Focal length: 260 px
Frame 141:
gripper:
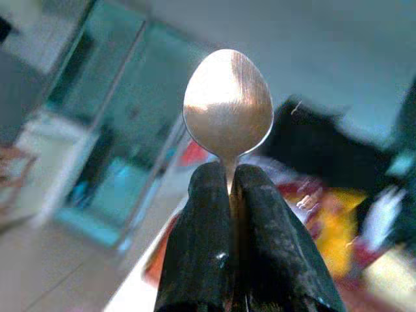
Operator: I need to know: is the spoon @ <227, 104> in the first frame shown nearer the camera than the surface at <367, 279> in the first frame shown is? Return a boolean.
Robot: True
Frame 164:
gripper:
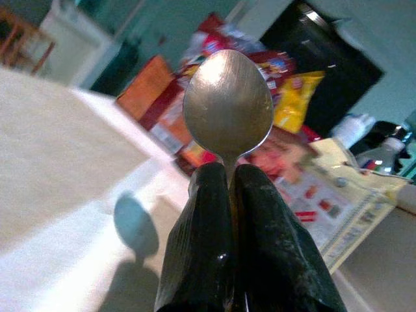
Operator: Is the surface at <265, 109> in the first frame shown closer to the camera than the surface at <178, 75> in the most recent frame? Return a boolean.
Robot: True
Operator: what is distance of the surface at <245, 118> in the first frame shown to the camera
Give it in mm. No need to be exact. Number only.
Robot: 113
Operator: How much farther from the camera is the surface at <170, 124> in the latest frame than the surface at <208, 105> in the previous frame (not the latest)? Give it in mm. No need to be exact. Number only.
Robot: 341
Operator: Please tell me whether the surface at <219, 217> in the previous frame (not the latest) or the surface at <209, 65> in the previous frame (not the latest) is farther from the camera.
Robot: surface at <209, 65> in the previous frame (not the latest)
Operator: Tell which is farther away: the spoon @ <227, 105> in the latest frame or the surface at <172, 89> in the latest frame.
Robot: surface at <172, 89> in the latest frame
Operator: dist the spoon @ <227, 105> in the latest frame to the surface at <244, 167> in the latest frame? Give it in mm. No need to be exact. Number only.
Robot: 40
